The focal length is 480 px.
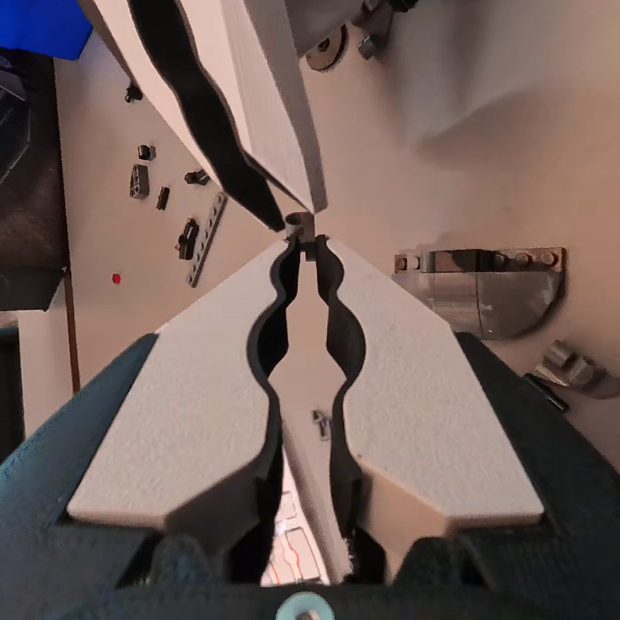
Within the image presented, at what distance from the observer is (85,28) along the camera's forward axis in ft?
1.352

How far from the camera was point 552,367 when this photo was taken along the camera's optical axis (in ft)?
0.520

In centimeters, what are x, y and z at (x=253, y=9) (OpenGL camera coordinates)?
(-1.3, 7.1, -11.1)

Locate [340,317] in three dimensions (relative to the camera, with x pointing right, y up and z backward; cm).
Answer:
(0.7, -0.2, -10.1)

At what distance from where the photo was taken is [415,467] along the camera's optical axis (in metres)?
0.070

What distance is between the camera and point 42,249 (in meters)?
0.454

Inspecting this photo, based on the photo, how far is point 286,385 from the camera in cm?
25.2

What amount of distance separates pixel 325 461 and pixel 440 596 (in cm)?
18.6

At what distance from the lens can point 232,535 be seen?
0.075 m

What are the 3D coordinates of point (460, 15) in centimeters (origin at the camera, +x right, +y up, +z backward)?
(5.8, 11.2, -17.9)

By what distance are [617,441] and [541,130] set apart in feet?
0.337

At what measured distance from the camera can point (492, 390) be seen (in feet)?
0.271

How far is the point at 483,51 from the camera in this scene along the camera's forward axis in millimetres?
174

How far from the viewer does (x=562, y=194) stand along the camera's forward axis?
6.17 inches
